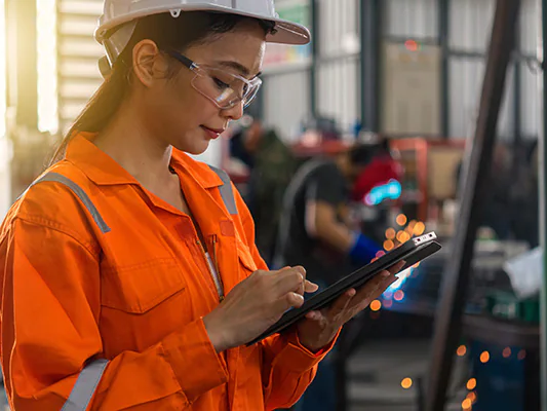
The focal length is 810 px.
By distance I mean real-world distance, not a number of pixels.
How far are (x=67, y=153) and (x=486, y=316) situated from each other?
2118 millimetres

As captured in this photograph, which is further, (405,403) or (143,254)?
(405,403)

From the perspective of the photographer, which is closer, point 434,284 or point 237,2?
point 237,2

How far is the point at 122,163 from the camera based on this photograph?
120cm

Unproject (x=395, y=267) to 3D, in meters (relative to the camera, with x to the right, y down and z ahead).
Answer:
(0.18, 0.09, 1.19)

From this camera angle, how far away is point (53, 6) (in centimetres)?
621

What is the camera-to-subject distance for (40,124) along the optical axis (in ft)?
19.5

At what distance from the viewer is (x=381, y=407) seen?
4616 mm

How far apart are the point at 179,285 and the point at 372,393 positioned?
13.2 ft

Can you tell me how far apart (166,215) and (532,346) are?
188cm

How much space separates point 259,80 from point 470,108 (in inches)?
391

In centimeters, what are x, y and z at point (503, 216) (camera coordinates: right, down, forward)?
(171, 8, 597)

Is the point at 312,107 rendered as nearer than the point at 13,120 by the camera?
No

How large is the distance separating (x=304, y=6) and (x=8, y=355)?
10242 mm

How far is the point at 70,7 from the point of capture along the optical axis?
6737 millimetres

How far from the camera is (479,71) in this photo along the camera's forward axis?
10.7 metres

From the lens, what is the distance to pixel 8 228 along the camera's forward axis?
3.56 feet

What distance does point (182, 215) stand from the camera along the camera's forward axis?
120 centimetres

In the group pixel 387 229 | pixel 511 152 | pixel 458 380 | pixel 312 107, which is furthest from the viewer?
pixel 312 107

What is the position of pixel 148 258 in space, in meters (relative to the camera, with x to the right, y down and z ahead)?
(-0.17, 0.07, 1.12)

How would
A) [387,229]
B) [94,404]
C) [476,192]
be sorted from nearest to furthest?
[94,404] < [476,192] < [387,229]

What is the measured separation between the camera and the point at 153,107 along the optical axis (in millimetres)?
1173

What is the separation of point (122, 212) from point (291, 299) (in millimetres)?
267
